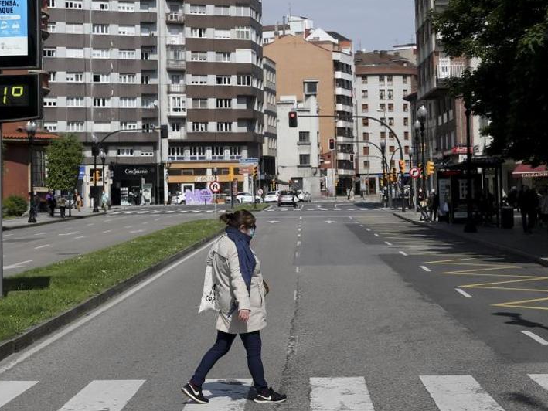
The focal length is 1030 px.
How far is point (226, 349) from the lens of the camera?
881cm

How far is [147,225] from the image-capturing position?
177 ft

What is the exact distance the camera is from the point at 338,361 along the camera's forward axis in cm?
1092

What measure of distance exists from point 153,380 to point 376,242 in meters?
26.4

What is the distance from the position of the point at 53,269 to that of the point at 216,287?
14262mm

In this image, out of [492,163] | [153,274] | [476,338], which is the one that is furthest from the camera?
[492,163]

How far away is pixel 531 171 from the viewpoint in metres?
75.0

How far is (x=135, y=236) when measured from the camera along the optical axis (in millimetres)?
41850

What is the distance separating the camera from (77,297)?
16.1 m

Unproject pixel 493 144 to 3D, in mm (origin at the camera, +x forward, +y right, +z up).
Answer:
(41778, 8858, 2449)

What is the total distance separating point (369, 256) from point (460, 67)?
50.4m

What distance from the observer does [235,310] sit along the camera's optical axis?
868 centimetres

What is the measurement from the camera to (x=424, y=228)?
47.4 metres

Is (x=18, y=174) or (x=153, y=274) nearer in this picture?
(x=153, y=274)

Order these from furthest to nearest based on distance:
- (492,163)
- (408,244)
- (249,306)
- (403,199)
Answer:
1. (403,199)
2. (492,163)
3. (408,244)
4. (249,306)

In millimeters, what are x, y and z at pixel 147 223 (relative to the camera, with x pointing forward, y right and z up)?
(57259, -7068, -1014)

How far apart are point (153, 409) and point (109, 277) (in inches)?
450

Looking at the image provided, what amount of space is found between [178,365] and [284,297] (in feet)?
23.1

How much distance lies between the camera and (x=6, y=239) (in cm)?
4393

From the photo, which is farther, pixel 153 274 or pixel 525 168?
pixel 525 168

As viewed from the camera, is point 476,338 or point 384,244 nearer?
point 476,338

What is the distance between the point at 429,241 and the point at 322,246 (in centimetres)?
442

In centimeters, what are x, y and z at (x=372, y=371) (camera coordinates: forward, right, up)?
(1021, 98, -165)
